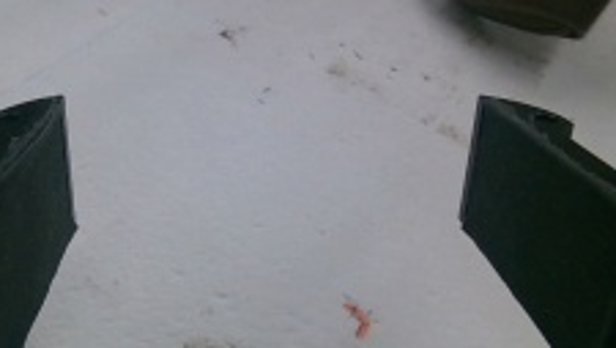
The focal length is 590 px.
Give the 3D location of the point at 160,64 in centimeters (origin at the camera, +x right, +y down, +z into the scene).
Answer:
(-6.1, -4.5, 23.6)

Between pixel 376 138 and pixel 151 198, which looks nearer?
pixel 151 198

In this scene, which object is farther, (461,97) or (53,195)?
(461,97)

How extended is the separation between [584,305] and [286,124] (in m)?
0.153

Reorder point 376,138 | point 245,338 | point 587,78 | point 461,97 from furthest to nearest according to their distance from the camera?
1. point 587,78
2. point 461,97
3. point 376,138
4. point 245,338

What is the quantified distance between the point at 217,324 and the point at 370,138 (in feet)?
0.318

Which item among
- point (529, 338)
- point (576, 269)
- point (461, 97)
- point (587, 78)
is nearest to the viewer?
point (576, 269)

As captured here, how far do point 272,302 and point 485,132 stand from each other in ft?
0.298

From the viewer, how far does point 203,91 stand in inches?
9.08

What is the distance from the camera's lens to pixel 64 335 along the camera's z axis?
0.156 m

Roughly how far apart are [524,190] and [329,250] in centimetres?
10.2

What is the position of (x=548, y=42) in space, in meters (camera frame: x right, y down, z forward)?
(0.113, -0.063, 0.297)

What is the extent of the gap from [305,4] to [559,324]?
0.727 feet

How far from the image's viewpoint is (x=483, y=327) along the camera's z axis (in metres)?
0.187

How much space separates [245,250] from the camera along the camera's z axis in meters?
0.186

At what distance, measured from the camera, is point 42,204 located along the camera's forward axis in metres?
0.087

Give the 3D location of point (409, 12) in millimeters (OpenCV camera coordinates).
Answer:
(48, -79, 294)

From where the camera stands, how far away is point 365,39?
27.3 cm

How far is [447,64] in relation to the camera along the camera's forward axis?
27.1cm

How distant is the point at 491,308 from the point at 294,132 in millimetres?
88

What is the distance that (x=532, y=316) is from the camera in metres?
0.097

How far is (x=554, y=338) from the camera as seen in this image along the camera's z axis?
0.092m

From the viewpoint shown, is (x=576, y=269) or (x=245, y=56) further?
(x=245, y=56)
